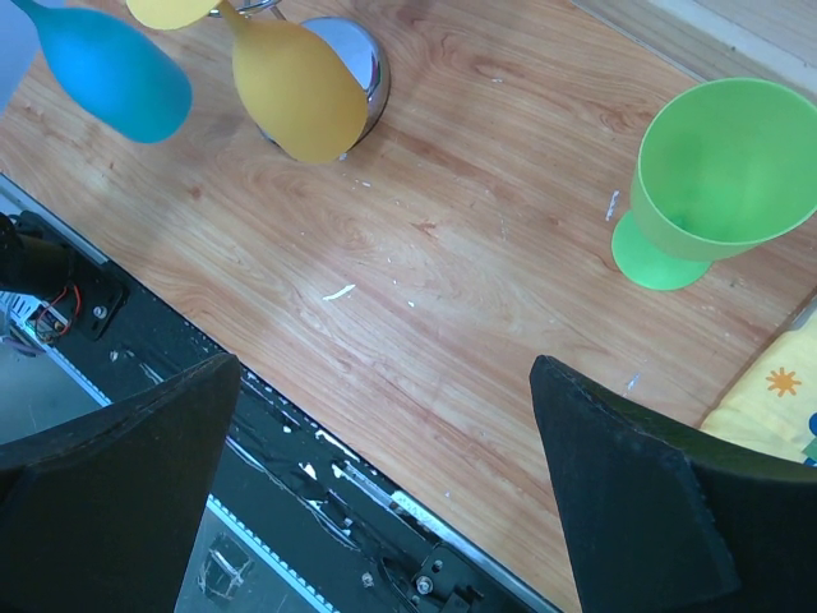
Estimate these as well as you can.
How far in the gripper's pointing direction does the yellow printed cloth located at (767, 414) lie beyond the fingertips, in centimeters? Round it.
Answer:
8 cm.
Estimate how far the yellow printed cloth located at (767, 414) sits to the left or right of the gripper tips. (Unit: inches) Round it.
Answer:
10 in to the right.
